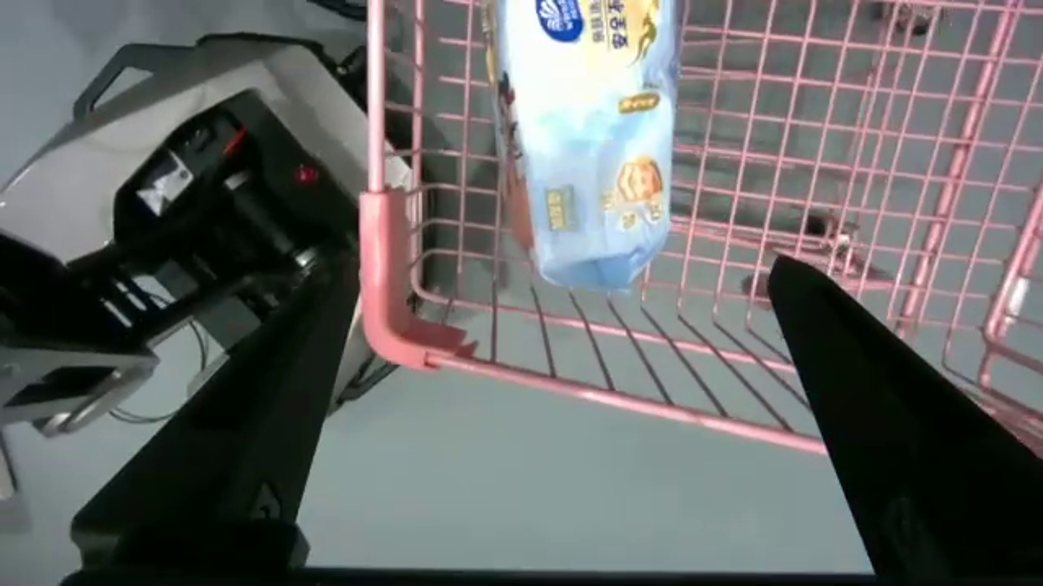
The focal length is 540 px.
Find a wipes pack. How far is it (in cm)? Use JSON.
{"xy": [590, 139], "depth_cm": 23.1}
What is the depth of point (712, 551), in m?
1.061
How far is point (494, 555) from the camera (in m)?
1.169
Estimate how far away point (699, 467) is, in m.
0.990
